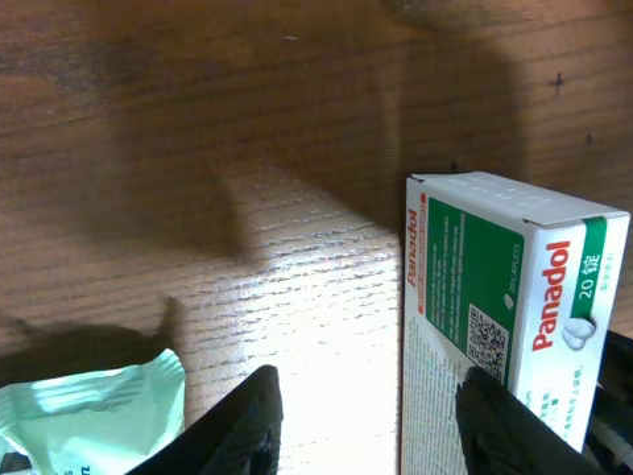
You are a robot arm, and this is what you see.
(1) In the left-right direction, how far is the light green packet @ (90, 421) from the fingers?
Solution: Should be 0.067 metres to the left.
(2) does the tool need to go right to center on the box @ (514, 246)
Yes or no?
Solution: yes
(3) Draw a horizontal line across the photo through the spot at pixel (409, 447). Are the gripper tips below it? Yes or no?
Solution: No.
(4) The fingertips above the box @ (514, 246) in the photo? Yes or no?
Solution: No.
